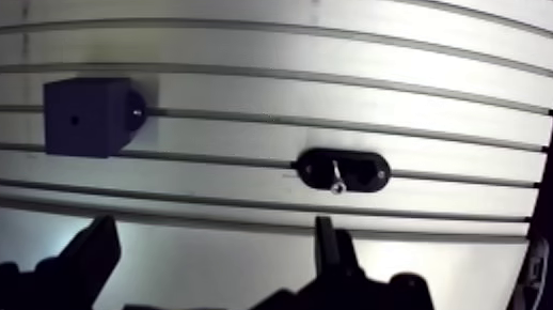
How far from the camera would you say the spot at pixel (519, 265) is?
0.480m
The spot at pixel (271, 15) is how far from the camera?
0.418m
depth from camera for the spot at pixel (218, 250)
0.476m
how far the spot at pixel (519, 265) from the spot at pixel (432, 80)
0.289m
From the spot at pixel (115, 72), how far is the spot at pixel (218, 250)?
0.241m
